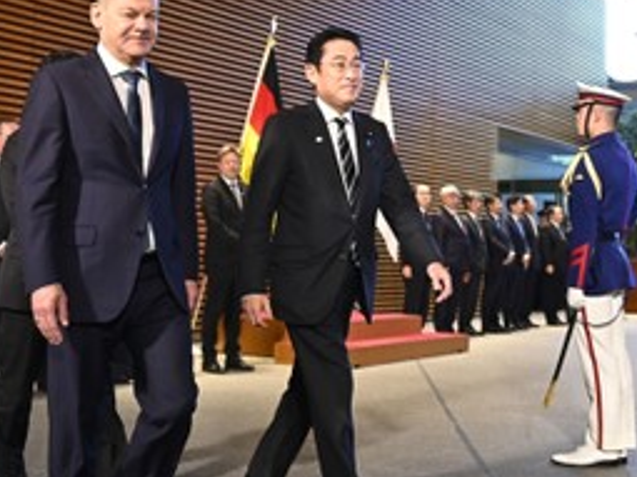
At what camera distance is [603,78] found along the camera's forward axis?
18.7 metres

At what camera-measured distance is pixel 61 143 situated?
248 centimetres

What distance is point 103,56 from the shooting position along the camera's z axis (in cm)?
260

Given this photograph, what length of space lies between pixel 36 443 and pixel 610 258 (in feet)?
9.06

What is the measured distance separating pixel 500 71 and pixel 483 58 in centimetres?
61

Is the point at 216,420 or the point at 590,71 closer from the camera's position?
the point at 216,420

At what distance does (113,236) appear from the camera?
8.23 feet

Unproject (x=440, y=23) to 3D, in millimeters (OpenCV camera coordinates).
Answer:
(1761, -3092, 13752)

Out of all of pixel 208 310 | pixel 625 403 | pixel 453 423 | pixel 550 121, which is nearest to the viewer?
pixel 625 403

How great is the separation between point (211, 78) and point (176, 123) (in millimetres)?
7186

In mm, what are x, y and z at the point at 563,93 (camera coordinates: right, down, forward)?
(4506, -2661, 17481)

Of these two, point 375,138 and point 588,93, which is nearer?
point 375,138

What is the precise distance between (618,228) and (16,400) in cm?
258

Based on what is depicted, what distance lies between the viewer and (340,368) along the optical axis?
9.79 feet

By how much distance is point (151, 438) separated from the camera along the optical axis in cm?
259

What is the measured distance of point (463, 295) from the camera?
11.8m

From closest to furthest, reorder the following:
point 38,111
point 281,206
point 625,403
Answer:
point 38,111, point 281,206, point 625,403

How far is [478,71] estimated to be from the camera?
14681 mm

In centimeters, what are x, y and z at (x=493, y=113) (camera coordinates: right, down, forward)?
(275, -196, 1504)

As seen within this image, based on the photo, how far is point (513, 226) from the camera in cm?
1258

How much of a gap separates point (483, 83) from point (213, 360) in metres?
8.54

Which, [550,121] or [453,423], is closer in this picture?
[453,423]

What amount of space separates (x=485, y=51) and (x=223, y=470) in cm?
1181
